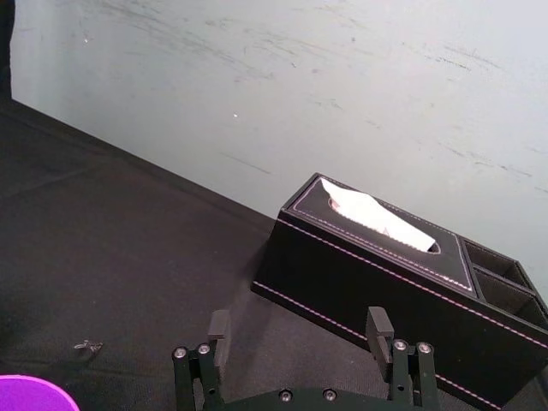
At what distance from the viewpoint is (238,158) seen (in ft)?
2.438

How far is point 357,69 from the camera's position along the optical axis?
59.8cm

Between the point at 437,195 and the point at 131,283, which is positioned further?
the point at 437,195

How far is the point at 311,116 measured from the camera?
65.6 centimetres

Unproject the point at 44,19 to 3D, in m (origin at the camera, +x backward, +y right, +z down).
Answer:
(-0.785, -0.545, -0.450)

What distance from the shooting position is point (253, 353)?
0.889 feet

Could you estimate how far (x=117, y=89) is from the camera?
78.7 cm

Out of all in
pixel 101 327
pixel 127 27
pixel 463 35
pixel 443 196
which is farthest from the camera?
pixel 127 27

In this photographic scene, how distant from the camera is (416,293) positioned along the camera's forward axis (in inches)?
10.65

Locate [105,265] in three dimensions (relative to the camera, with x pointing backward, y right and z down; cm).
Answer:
(-30.1, -15.4, 4.9)

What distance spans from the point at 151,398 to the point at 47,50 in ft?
3.022

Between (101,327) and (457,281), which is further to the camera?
(457,281)

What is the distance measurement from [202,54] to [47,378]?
0.640 meters

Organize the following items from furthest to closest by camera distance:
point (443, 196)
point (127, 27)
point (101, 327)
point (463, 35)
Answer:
point (127, 27), point (443, 196), point (463, 35), point (101, 327)

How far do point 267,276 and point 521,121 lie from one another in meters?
0.508

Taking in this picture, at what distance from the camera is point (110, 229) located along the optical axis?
34.2cm

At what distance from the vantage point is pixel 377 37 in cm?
57.0

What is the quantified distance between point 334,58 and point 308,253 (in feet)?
1.464

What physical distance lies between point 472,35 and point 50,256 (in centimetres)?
63.8

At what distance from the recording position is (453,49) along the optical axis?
1.769 feet

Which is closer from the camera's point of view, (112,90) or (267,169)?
(267,169)

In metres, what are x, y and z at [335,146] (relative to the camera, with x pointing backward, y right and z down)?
(-0.661, 0.113, -0.126)

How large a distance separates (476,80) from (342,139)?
237 mm
